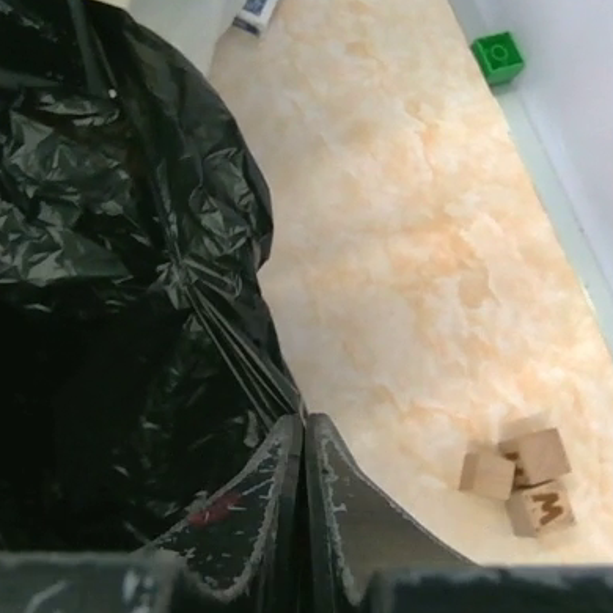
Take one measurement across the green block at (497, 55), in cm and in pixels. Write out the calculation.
True size ~ 4.1 cm
Edges: (487, 34), (510, 81)
Size in the image = sqrt((510 - 487)**2 + (81 - 34)**2) = 52 px
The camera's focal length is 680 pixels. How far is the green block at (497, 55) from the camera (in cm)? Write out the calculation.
Distance from the camera = focal length * true size / size in the image = 680 * 4.1 / 52 = 53.6 cm
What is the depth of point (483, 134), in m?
0.52
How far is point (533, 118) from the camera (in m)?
0.54
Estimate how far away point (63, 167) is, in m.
0.17
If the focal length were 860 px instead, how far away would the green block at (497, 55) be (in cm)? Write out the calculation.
Distance from the camera = focal length * true size / size in the image = 860 * 4.1 / 52 = 67.8 cm
